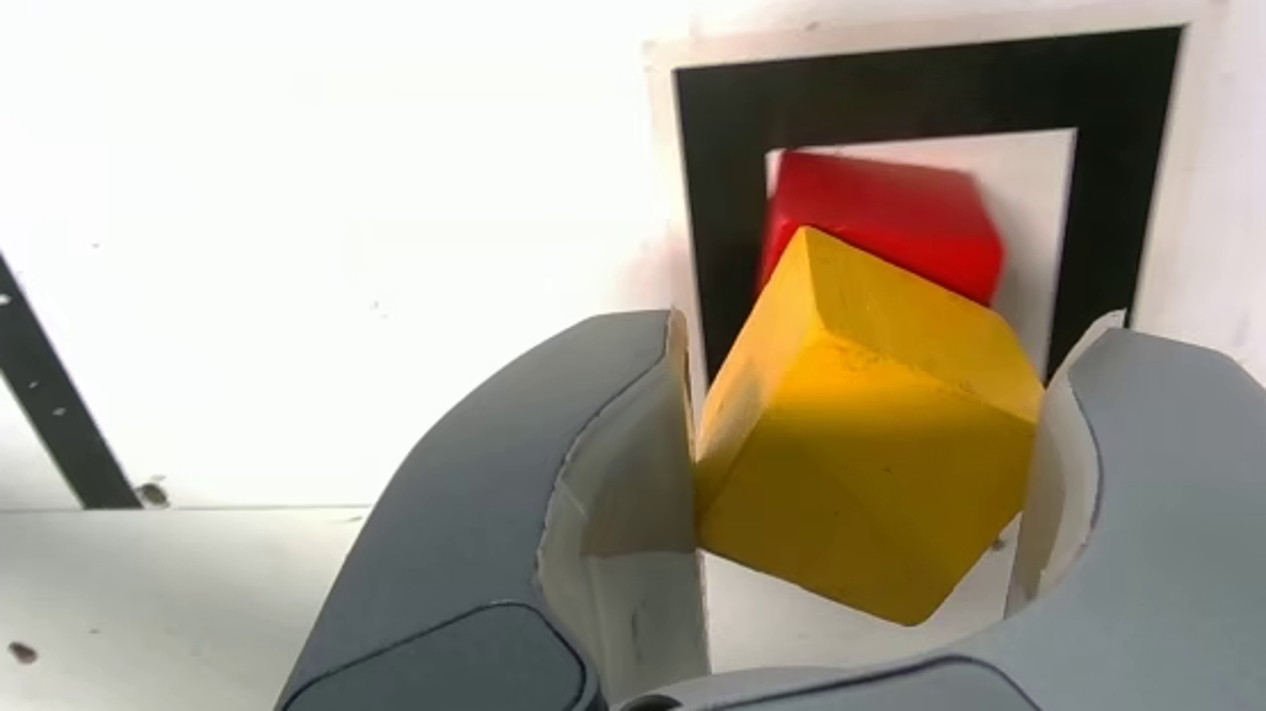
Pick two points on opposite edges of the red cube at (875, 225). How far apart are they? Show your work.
Actual size ~ 4.1 cm
Endpoints: (769, 214), (1003, 240)
Apparent size = sqrt((1003 - 769)**2 + (240 - 214)**2) = 235 px
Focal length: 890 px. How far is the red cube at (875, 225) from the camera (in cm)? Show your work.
Depth = focal length * actual size / apparent size = 890 * 4.1 / 235 = 15.5 cm
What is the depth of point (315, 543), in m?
0.260
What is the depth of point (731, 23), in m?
0.173
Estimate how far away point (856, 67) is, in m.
0.175
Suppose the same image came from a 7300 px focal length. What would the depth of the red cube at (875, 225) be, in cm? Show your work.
Depth = focal length * actual size / apparent size = 7300 * 4.1 / 235 = 127.4 cm
